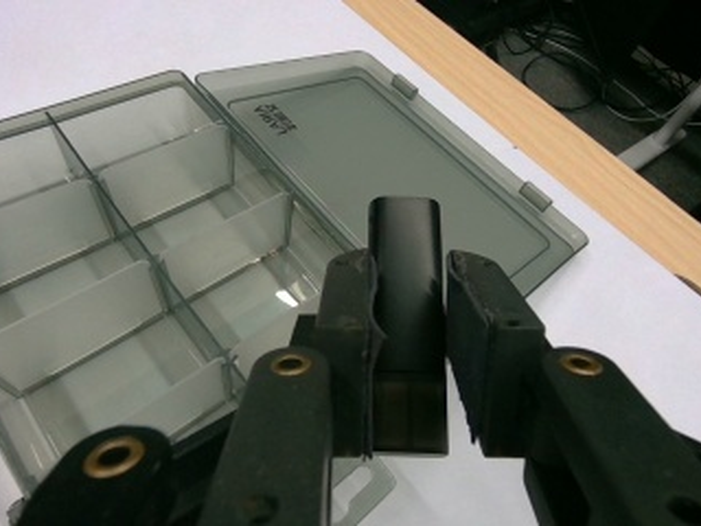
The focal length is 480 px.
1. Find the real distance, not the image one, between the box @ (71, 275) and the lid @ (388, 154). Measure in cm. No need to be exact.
About 18 centimeters
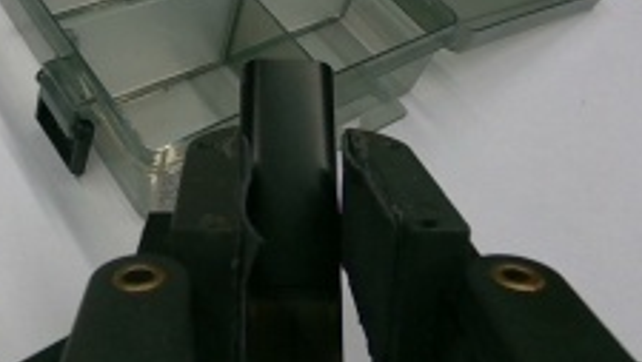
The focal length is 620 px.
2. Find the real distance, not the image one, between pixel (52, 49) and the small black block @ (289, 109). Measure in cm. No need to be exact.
About 12 centimeters
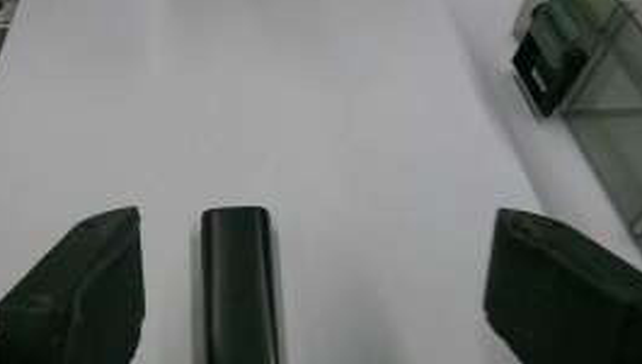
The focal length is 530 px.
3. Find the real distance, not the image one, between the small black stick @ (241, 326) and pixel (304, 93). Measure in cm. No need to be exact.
About 9 centimeters
